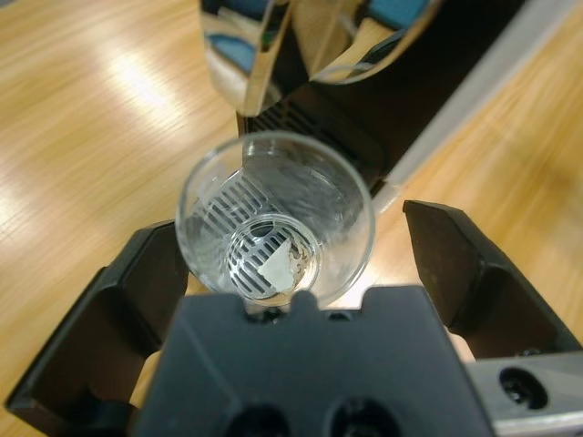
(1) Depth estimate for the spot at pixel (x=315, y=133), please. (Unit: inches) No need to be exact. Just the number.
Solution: 4
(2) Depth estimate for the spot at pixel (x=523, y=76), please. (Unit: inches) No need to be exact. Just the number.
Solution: 13
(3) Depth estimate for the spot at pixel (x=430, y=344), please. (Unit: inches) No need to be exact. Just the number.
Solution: 2
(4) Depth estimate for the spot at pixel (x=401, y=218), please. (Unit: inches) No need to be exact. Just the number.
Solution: 9
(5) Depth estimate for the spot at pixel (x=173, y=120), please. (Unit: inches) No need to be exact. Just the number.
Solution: 9
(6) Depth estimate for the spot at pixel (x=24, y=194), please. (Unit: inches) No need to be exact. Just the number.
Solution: 8
